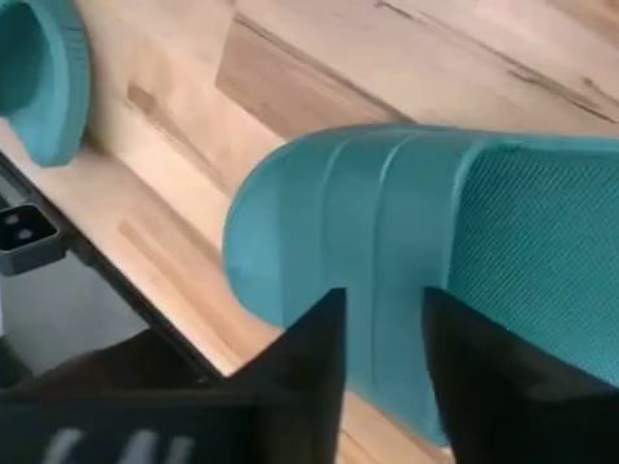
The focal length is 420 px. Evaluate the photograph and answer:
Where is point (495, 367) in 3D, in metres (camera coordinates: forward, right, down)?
(0.063, 0.029, 0.021)

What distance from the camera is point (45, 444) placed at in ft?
0.125

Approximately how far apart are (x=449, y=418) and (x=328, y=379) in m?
0.032

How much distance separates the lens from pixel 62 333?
9.336ft

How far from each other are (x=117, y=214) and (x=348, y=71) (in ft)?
0.708

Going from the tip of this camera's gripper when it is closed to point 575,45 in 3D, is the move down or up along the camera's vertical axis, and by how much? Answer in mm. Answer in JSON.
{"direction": "up", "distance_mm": 80}

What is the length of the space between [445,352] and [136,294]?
0.311m

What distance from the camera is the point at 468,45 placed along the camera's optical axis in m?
0.148

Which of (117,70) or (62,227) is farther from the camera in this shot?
(62,227)

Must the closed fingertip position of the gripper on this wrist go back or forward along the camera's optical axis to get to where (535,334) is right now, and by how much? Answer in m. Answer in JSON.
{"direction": "forward", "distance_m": 0.037}

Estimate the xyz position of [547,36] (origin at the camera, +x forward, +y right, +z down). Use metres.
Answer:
(0.132, 0.080, -0.066)

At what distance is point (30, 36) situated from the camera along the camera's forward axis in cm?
26.5

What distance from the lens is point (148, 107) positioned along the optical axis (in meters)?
0.259

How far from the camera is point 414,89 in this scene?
16.5 centimetres

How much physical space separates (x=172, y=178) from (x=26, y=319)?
3.481 metres

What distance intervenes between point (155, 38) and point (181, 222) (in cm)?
10.9

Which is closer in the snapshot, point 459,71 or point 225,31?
point 459,71

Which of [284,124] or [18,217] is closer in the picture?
[284,124]

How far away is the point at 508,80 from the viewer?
14.4 centimetres

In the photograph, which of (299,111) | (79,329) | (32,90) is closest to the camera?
(299,111)

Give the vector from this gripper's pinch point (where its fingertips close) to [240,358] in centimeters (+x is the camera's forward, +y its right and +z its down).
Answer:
(18.7, -6.8, 6.9)

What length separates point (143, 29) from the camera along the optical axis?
9.43 inches

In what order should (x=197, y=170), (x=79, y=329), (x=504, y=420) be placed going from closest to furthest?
(x=504, y=420)
(x=197, y=170)
(x=79, y=329)

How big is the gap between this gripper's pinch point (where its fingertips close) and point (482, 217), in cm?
6.1

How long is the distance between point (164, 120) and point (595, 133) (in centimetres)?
22.2

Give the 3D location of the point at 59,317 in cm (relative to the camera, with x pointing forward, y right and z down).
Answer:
(278.9, -157.0, 54.3)

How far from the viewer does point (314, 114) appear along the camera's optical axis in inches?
7.71
